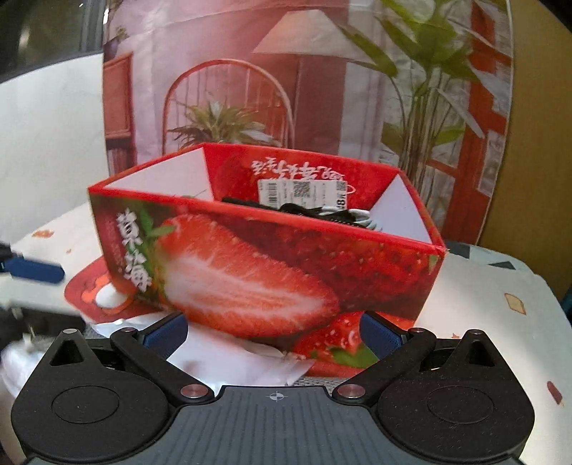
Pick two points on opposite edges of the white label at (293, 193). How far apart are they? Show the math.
Actual size ≈ 13.1 cm
Endpoints: (258, 193), (347, 194)
Size in the image = sqrt((347 - 258)^2 + (194 - 193)^2) = 89 px
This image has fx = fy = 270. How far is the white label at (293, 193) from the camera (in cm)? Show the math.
Distance from the camera = focal length * actual size / size in the image = 270 * 13.1 / 89 = 39.7 cm
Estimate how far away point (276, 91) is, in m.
0.549
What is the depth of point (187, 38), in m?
0.534
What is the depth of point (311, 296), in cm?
18.2
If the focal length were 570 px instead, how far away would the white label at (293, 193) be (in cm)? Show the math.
Distance from the camera = focal length * actual size / size in the image = 570 * 13.1 / 89 = 83.9 cm
